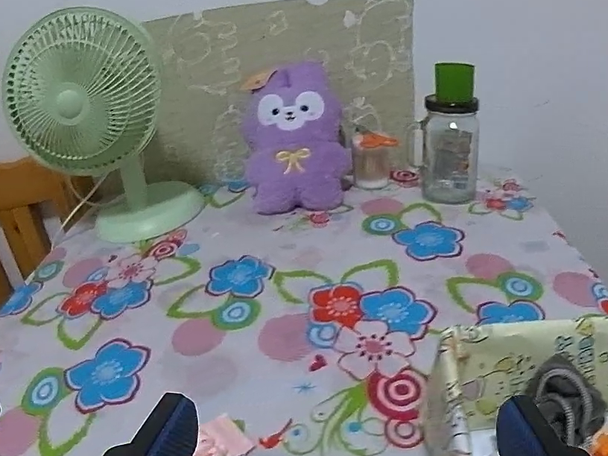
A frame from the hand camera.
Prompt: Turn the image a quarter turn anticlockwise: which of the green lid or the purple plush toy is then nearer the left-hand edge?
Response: the green lid

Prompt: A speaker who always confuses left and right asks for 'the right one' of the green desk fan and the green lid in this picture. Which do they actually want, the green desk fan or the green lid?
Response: the green desk fan

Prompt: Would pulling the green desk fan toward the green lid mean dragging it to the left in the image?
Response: no

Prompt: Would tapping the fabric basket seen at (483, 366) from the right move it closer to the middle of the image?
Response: yes

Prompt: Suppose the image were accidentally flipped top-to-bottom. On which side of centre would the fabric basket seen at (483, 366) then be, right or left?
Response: right

